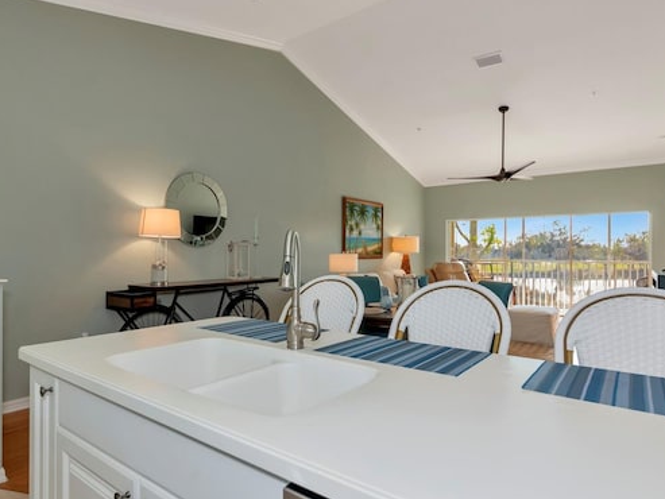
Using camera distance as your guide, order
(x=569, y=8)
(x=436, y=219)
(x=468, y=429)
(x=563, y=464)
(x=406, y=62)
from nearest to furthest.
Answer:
1. (x=563, y=464)
2. (x=468, y=429)
3. (x=569, y=8)
4. (x=406, y=62)
5. (x=436, y=219)

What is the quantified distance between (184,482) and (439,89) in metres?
5.51

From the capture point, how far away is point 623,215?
7388 mm

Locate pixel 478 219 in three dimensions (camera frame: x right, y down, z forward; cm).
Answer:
(284, -59, 865)

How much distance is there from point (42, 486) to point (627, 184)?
842cm

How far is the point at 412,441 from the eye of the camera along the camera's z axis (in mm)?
692

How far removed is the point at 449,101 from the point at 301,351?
519cm

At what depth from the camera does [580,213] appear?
25.1ft

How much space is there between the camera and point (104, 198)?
3.68 m

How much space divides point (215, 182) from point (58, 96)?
5.23 ft

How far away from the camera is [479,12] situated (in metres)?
4.11

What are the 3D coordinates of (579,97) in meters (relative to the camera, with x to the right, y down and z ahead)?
(2.91, -1.79, 5.25)

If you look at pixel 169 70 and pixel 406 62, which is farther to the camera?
pixel 406 62

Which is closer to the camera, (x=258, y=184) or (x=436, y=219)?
(x=258, y=184)

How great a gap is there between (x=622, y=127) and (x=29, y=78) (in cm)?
676

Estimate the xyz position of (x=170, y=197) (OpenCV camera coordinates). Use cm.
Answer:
(-157, -50, 417)

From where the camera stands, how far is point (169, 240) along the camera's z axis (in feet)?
13.8

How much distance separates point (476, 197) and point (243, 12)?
5891mm

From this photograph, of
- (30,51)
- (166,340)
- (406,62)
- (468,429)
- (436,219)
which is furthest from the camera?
(436,219)

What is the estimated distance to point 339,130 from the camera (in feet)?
20.9

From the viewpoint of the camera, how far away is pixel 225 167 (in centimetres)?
472

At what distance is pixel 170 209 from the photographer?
3947 mm
